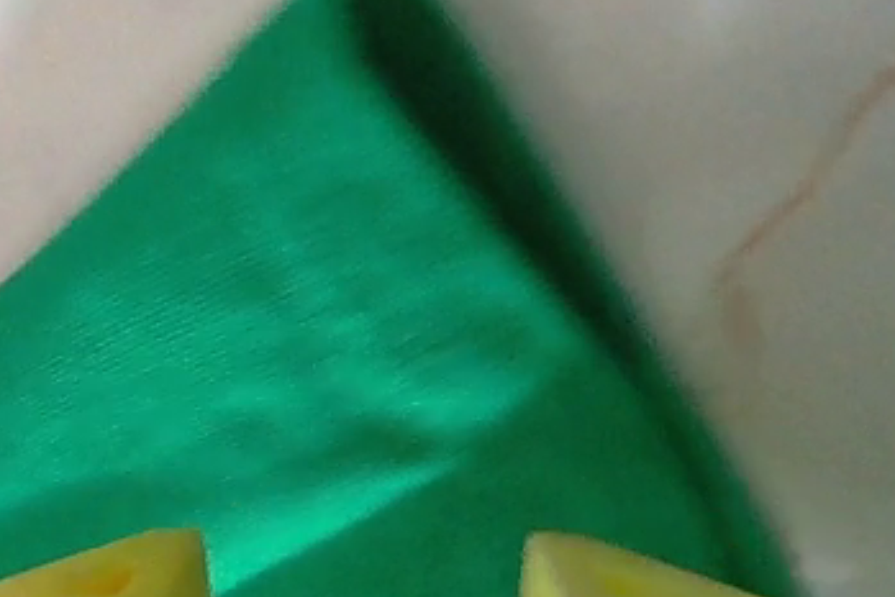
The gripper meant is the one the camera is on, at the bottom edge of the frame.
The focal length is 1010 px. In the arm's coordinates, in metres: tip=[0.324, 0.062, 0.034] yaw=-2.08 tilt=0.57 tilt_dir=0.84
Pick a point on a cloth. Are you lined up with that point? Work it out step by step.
Cloth: at (334, 336)
Spot straight below the gripper: (489, 450)
Offset right in the image ≈ -0.020 m
Offset up in the image ≈ 0.009 m
Image right, in the arm's axes = (cos(yaw), sin(yaw)) = (cos(-2.08), sin(-2.08)) = (-0.487, -0.873)
Image up, in the arm's axes = (-sin(yaw), cos(yaw)) = (0.873, -0.487)
Move = offset right · image right + offset up · image up = -0.020 · (-0.487, -0.873) + 0.009 · (0.873, -0.487) = (0.018, 0.013) m
New position = tip + move = (0.324, 0.062) + (0.018, 0.013) = (0.342, 0.075) m
Length of the move = √(0.018² + 0.013²) = 0.022 m
Lined up (within 0.02 m)? 0.022 ≥ 0.02, so no
